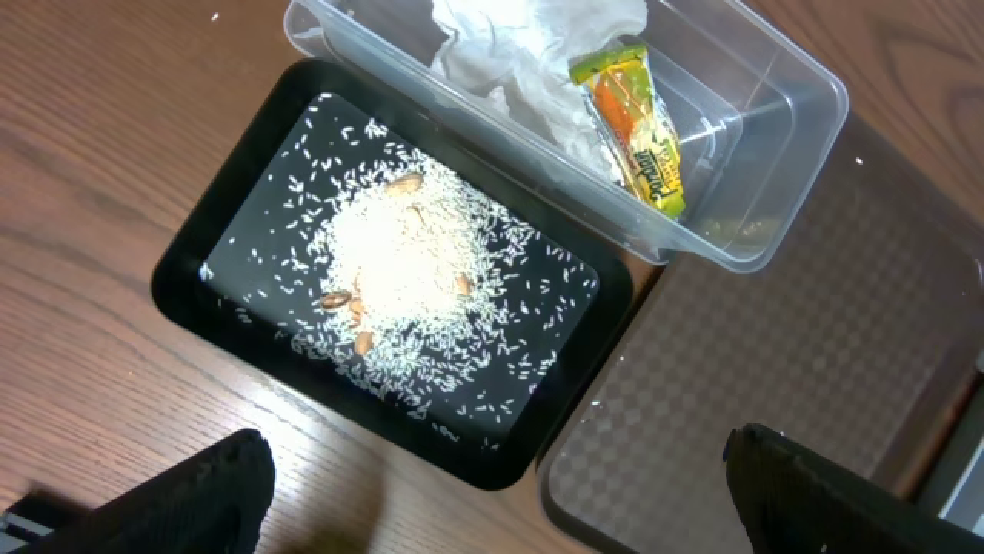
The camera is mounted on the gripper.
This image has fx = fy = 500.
How big is the gap between the gripper tips and the black tray located at 203,310 in cm? Just the number.
Answer: 30.8
how far away is the snack wrapper located at 612,77 from the camera in this shot
I need it in cm. Just the number.
Answer: 32.9
What's the left-right and up-down distance between where the gripper is pointing and the snack wrapper located at 612,77 in cm? Just the number. Count right and up as positive.
Answer: +7.8, +4.6
